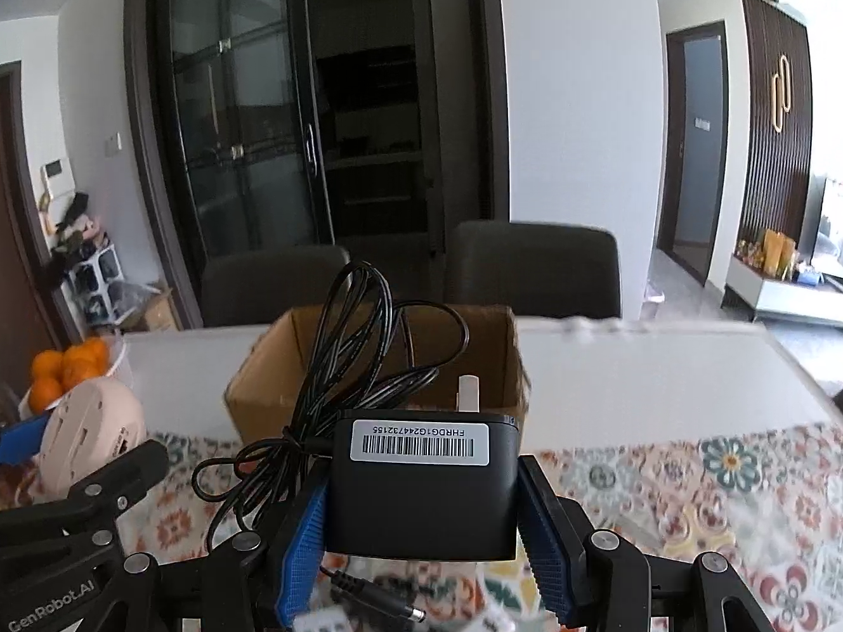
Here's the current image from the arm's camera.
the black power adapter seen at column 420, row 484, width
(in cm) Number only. 5.0
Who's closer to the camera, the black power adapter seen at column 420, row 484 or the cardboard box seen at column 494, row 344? black power adapter
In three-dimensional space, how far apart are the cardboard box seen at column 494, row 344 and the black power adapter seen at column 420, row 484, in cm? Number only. 29.9
